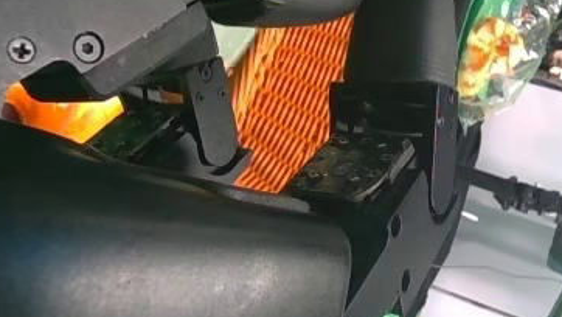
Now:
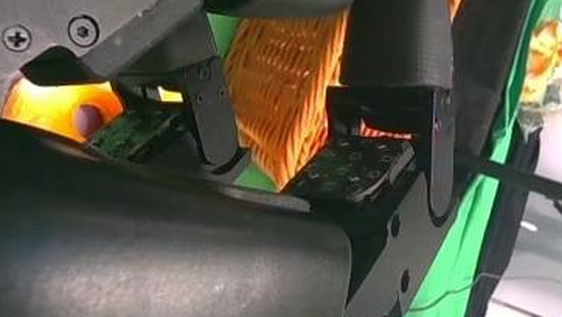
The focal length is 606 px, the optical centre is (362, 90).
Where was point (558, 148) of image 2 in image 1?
[496, 141]
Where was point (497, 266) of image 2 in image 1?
[441, 256]
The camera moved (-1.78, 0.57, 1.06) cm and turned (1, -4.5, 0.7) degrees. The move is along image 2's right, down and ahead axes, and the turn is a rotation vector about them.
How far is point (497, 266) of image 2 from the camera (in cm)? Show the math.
In image 1: (441, 256)
Lens distortion: small
Without the rotation = (441, 256) rotated by (-1, 4.5, -0.7) degrees = (493, 268)
Parallax in x = 493 - 497 = -4 px, too small to triangulate
Depth ≈ 127.3 cm
